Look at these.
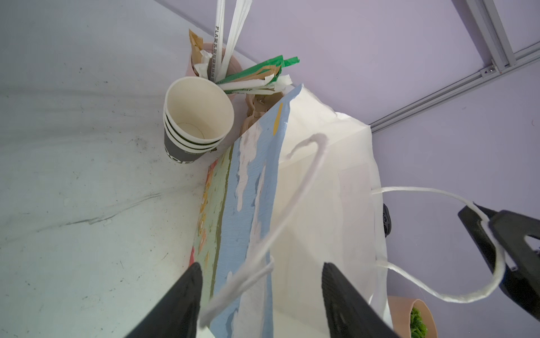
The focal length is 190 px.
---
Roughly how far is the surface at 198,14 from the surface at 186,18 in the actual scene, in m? Close to 0.032 m.
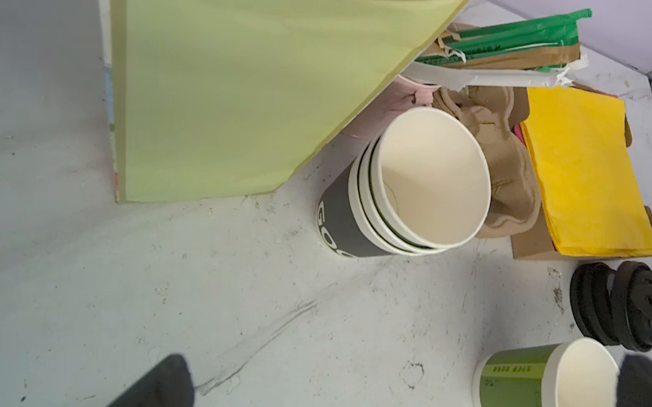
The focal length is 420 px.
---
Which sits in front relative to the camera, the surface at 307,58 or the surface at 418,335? That would be the surface at 307,58.
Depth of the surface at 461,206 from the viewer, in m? Estimated at 0.296 m.
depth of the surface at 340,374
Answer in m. Depth: 0.368 m.
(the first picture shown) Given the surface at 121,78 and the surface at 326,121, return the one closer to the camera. It looks like the surface at 326,121 is nearer.
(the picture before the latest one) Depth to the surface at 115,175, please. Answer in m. It's 0.298 m away.
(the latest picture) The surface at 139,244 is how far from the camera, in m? 0.337 m.
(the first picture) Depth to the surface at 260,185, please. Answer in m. About 0.183 m.
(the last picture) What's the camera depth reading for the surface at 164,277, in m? Its depth is about 0.338 m.
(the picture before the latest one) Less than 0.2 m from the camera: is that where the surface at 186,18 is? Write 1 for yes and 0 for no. 0
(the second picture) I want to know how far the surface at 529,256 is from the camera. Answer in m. Maybe 0.444 m.
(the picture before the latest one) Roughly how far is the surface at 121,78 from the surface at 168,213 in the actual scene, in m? approx 0.242 m
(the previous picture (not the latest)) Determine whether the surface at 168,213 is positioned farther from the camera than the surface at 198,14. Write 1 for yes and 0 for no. 0
